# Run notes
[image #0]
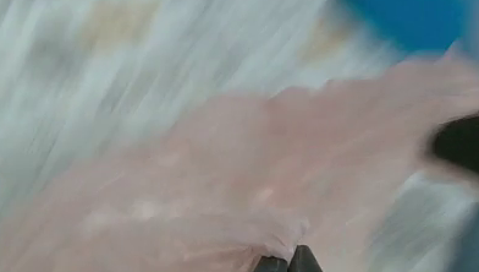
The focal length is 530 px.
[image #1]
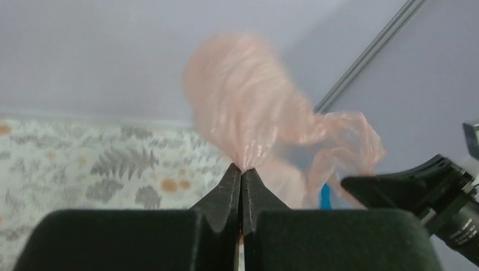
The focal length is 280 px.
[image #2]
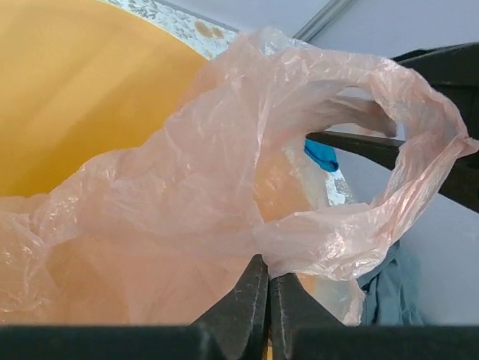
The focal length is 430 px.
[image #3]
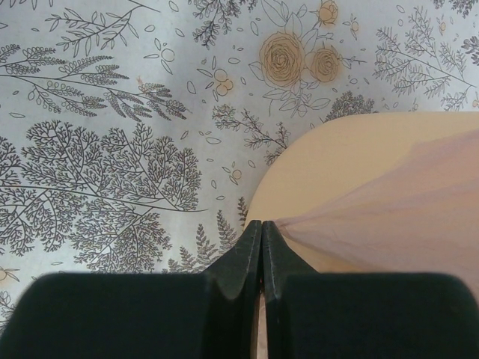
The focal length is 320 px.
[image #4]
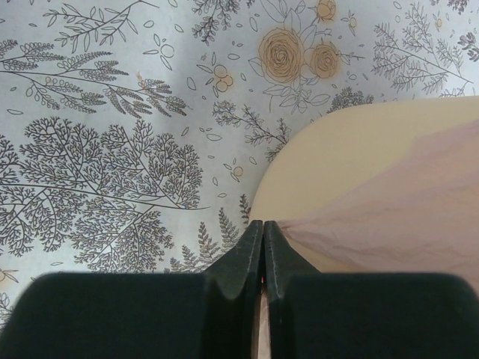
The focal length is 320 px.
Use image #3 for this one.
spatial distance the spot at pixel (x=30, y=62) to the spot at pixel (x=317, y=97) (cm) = 19
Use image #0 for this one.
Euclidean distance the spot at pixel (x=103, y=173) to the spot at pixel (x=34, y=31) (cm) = 15
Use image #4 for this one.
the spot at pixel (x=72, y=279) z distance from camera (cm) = 4
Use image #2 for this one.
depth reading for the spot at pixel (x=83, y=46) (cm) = 27
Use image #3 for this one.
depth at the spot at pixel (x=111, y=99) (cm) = 20
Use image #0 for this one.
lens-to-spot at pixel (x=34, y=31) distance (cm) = 53
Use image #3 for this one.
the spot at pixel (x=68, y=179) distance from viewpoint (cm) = 20
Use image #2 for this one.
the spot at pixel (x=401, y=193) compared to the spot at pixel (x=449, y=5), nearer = spot at pixel (x=401, y=193)
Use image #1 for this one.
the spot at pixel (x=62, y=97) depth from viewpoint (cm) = 63
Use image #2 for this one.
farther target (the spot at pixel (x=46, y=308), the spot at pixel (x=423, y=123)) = spot at pixel (x=46, y=308)
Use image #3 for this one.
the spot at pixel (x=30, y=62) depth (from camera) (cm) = 18
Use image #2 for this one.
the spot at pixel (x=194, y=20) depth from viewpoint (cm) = 84
